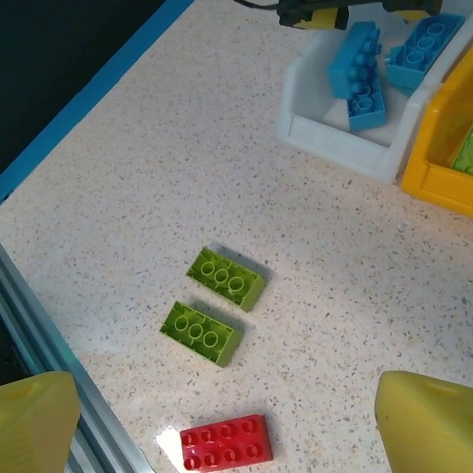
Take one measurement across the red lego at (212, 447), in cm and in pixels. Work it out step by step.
Actual size ~ 6.7 cm
Endpoints: (182, 453), (268, 436)
Size in pixels = sqrt((268 - 182)**2 + (453 - 436)**2) = 88 px
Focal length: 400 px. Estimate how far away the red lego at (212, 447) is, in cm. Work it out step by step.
Distance from the camera = focal length * actual size / size in pixels = 400 * 6.7 / 88 = 30.5 cm
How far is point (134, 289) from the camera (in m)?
0.400
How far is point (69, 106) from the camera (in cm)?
61.2
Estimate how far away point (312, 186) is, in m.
0.371
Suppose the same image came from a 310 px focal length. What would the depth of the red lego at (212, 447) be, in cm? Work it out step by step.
Distance from the camera = focal length * actual size / size in pixels = 310 * 6.7 / 88 = 23.6 cm
